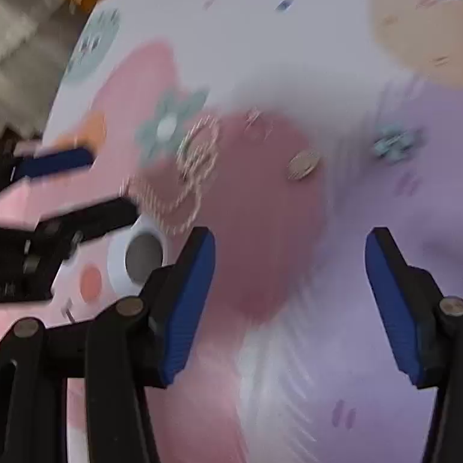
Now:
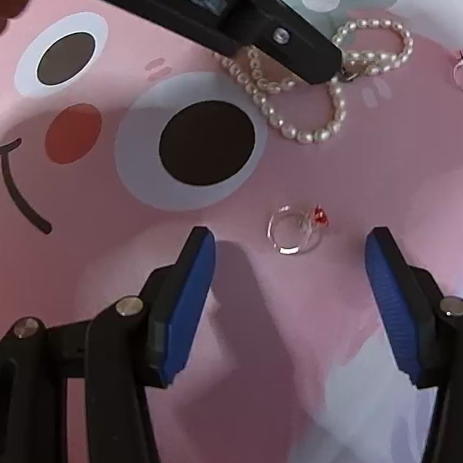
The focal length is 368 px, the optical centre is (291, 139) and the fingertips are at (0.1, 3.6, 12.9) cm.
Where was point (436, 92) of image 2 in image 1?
[240, 156]
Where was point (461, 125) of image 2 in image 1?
[261, 171]
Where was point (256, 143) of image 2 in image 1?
[163, 246]
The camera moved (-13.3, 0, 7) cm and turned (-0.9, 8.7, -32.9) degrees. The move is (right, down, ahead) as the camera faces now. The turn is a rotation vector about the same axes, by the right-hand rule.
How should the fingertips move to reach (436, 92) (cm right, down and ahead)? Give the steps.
Same point in image 1: (240, 156)
Lens distortion: large, but it mostly cancels out here
Without the rotation = (240, 156) rotated by (0.9, -8.7, 32.9) degrees = (185, 104)
Parallax in x = 185 - 436 = -251 px
Pixels from centre = 185 - 291 = -106 px
Depth = (focal length · move right - pixels from centre · move ahead) / parallax = (368 · (-13.3) - (-106) · 7) / (-251) = (-4894.4 - (-742)) / (-251) = -4152.4 / (-251) = 16.5 cm
Right of the camera ≈ 6.9 cm
Down from the camera ≈ -2.3 cm
Offset = (right, down, depth) - fingertips = (6.9, -2.3, 16.5) - (0.1, 3.6, 12.9) = (6.8, -5.9, 3.6) cm
Would the fingertips close on that exact spot? no
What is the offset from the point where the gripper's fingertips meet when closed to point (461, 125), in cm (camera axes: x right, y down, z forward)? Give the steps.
Same point in image 1: (261, 171)
Lens distortion: large, but it mostly cancels out here
Without the rotation = (261, 171) rotated by (0.9, -8.7, 32.9) degrees = (195, 128)
Parallax in x = 195 - 461 = -266 px
Pixels from centre = 195 - 291 = -96 px
Depth = (focal length · move right - pixels from centre · move ahead) / parallax = (368 · (-13.3) - (-96) · 7) / (-266) = (-4894.4 - (-672)) / (-266) = -4222.4 / (-266) = 15.9 cm
Right of the camera ≈ 8.0 cm
Down from the camera ≈ -0.7 cm
Offset = (right, down, depth) - fingertips = (8.0, -0.7, 15.9) - (0.1, 3.6, 12.9) = (7.9, -4.3, 3.0) cm
Would the fingertips close on that exact spot? no
